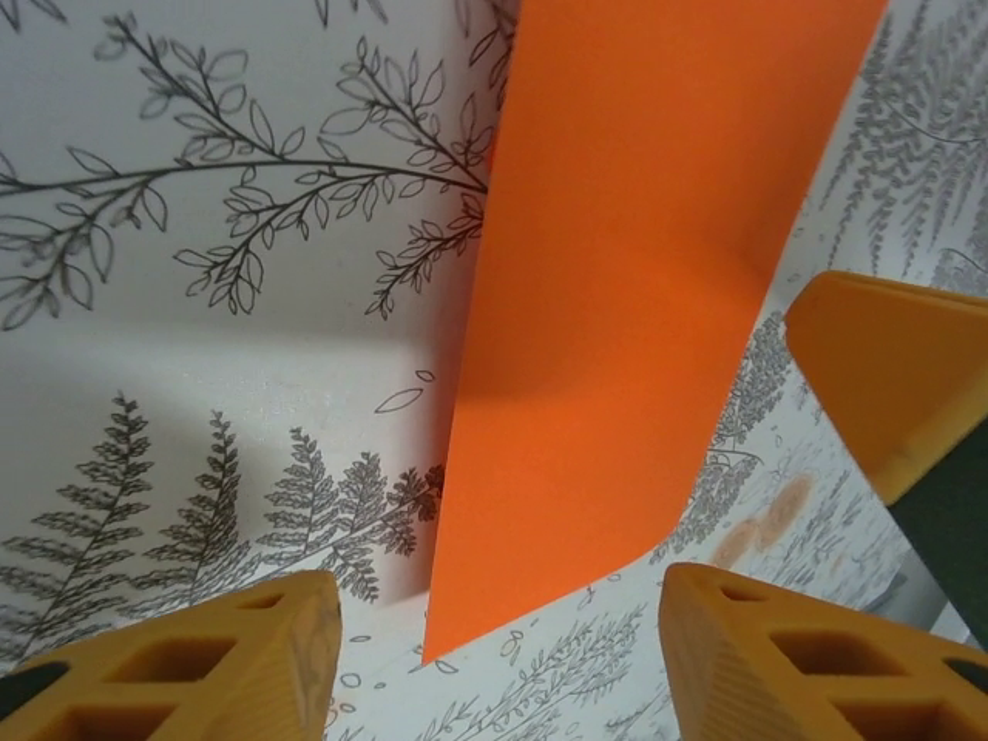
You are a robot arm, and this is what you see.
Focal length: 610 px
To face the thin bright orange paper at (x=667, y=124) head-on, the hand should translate three centimetres to the right and seven centimetres up.
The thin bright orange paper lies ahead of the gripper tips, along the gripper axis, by five centimetres.
